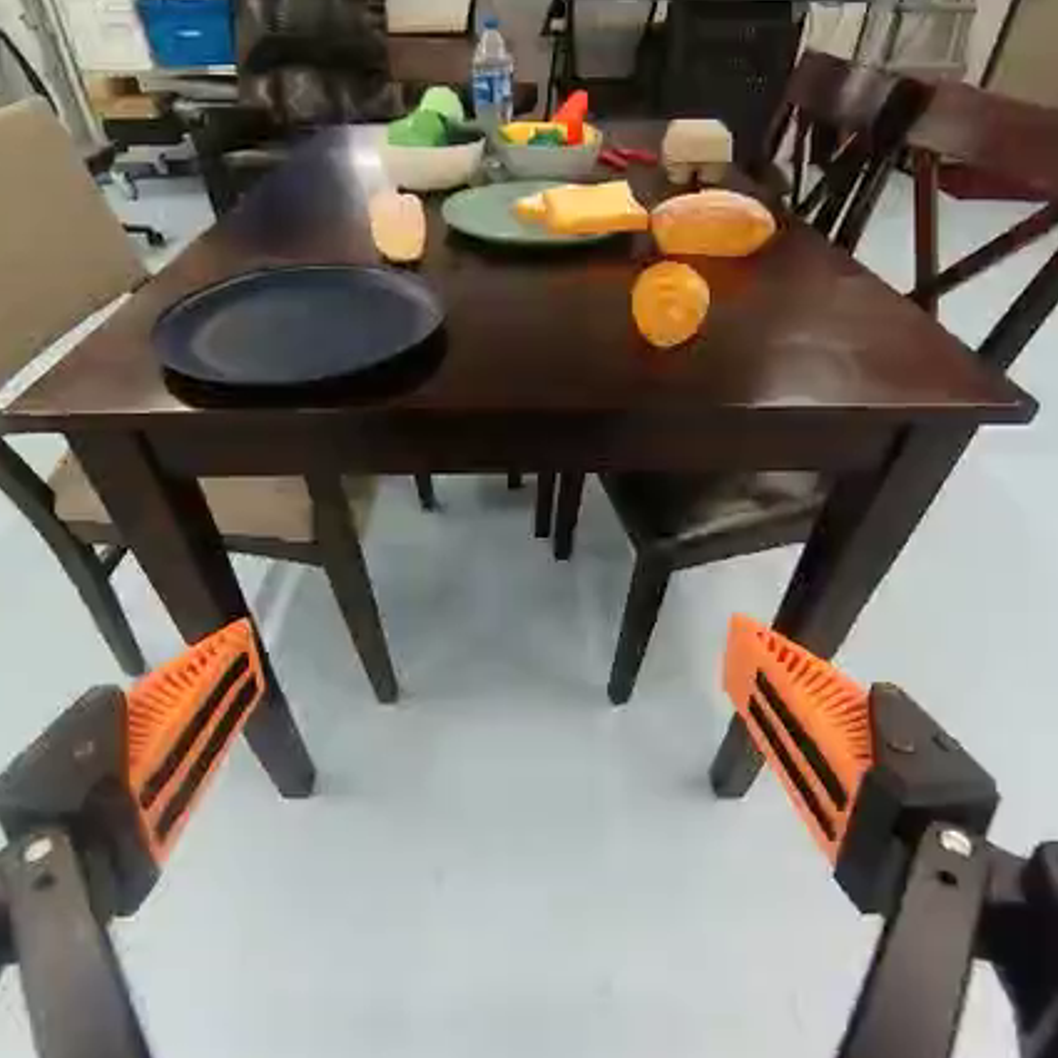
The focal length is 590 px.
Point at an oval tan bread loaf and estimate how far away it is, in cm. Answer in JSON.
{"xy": [708, 220], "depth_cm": 65.5}
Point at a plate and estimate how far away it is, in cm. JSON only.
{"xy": [309, 324], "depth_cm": 53.8}
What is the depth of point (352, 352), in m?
0.490
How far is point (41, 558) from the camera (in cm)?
125.2
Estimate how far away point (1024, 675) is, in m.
1.033
